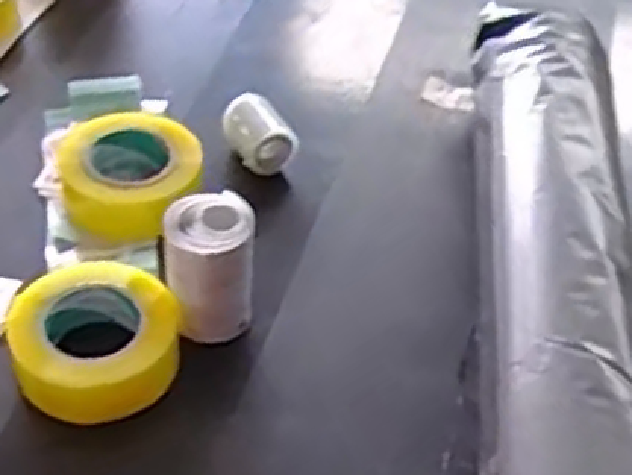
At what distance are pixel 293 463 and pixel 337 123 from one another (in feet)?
1.43

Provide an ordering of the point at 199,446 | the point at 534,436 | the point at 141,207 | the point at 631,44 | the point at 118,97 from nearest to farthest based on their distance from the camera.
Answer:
the point at 534,436 → the point at 199,446 → the point at 141,207 → the point at 118,97 → the point at 631,44

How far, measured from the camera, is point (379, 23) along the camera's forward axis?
1.20 metres

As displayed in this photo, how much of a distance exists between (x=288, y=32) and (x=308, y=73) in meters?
0.07

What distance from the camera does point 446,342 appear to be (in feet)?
2.76

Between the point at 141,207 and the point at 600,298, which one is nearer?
the point at 600,298

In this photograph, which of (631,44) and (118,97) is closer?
(118,97)

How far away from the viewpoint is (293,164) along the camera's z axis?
992mm

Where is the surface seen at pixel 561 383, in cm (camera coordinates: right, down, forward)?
(16.0, 9.6, 68.9)

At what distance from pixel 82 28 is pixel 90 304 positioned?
1.752 ft

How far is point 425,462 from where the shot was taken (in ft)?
2.49

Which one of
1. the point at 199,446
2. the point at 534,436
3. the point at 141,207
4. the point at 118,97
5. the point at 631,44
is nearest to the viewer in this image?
the point at 534,436

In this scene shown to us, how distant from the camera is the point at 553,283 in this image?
2.485 feet

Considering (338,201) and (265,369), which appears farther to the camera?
(338,201)

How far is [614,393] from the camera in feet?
2.17

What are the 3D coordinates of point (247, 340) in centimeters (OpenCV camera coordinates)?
(-5.6, 8.5, 83.9)

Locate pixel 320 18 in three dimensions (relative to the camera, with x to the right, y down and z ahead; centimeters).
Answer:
(0.4, -24.4, 118.1)

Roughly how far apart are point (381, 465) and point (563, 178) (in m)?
0.27

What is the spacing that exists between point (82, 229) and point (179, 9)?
1.369ft

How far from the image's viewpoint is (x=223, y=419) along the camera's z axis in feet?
2.58

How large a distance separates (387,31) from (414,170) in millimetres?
245

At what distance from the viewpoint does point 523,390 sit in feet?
2.30

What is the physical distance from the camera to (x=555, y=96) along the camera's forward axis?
3.034 feet
